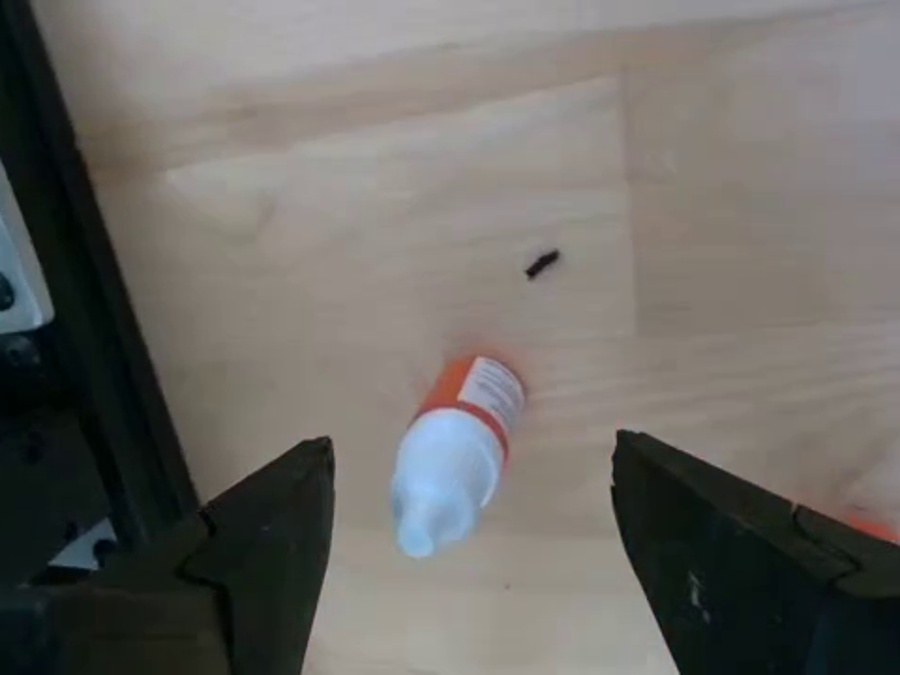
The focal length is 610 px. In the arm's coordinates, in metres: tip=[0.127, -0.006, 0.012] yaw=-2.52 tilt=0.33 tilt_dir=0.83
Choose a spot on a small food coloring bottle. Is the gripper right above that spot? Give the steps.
Small food coloring bottle: pixel (452, 456)
Where the gripper would land: (472, 439)
Offset right in the image ≈ -0.003 m
Offset up in the image ≈ -0.002 m
Image right, in the arm's axes = (cos(yaw), sin(yaw)) = (cos(-2.52), sin(-2.52)) = (-0.813, -0.582)
Image up, in the arm's axes = (-sin(yaw), cos(yaw)) = (0.582, -0.813)
Move = offset right × image right + offset up × image up = -0.003 × (-0.813, -0.582) + (-0.002) × (0.582, -0.813) = (0.001, 0.003) m
Goal = tip + move = (0.127, -0.006) + (0.001, 0.003) = (0.128, -0.003) m
Length of the move = √(0.001² + 0.003²) = 0.003 m
Lined up (within 0.02 m)? 0.003 < 0.02, so yes
